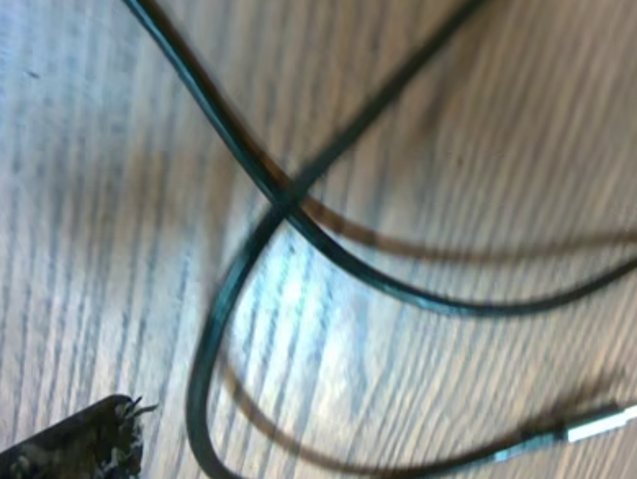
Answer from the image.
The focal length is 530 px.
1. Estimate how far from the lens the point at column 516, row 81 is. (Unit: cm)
The camera is 14.5 cm from the point at column 516, row 81.
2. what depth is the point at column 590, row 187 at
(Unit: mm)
Approximately 158 mm.
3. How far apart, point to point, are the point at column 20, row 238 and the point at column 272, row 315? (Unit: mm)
About 69 mm apart.
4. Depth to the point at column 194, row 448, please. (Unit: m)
About 0.180 m from the camera.
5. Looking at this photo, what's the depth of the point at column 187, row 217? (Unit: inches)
It's 6.1 in away.
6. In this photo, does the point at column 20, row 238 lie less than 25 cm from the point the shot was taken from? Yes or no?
Yes
